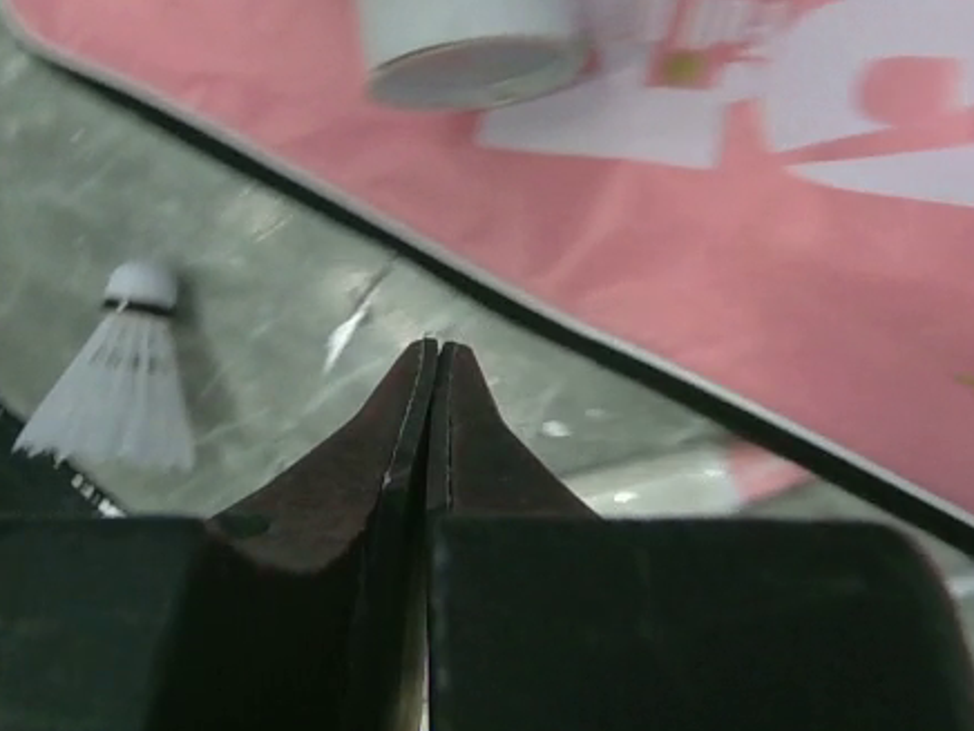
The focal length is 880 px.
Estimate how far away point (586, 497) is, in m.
0.29
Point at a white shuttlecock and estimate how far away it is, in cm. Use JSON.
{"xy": [119, 403], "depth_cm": 32.0}
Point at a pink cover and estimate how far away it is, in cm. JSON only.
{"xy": [847, 182], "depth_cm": 25.5}
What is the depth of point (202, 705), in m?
0.04
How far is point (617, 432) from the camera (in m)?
0.30
